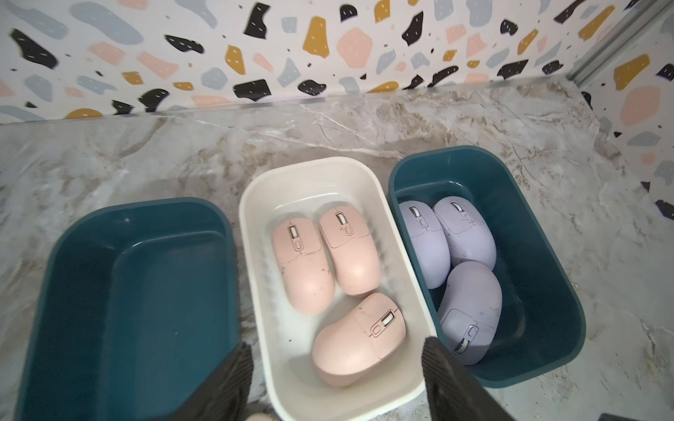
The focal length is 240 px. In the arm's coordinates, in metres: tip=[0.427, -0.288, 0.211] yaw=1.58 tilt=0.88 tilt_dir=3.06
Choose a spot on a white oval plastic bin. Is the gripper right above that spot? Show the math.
White oval plastic bin: pixel (328, 178)
Going straight down, the gripper lands at: (316, 337)
Error right in the image: about 0.010 m
Error up in the image: about 0.170 m
Image right, in the arm's axes = (cos(yaw), sin(yaw)) = (cos(1.58), sin(1.58)) = (-0.009, 1.000)
Image up, in the arm's axes = (-sin(yaw), cos(yaw)) = (-1.000, -0.009)
Move = error right * image right + error up * image up = 0.010 * (-0.009, 1.000) + 0.170 * (-1.000, -0.009) = (-0.170, 0.008) m
Goal = tip + move = (0.427, -0.288) + (-0.170, 0.008) = (0.257, -0.280) m
Length of the move = sqrt((-0.170)^2 + 0.008^2) = 0.170 m
Lined up (within 0.02 m)? 0.170 >= 0.02, so no
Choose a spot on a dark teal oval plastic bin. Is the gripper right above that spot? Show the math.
Dark teal oval plastic bin: pixel (91, 273)
Going straight down, the gripper lands at: (316, 337)
Error right in the image: about -0.239 m
Error up in the image: about 0.059 m
Image right, in the arm's axes = (cos(yaw), sin(yaw)) = (cos(1.58), sin(1.58)) = (-0.009, 1.000)
Image up, in the arm's axes = (-sin(yaw), cos(yaw)) = (-1.000, -0.009)
Move = error right * image right + error up * image up = -0.239 * (-0.009, 1.000) + 0.059 * (-1.000, -0.009) = (-0.057, -0.240) m
Goal = tip + move = (0.427, -0.288) + (-0.057, -0.240) = (0.370, -0.528) m
Length of the move = sqrt((-0.057)^2 + (-0.240)^2) = 0.247 m
Lined up (within 0.02 m)? 0.247 >= 0.02, so no
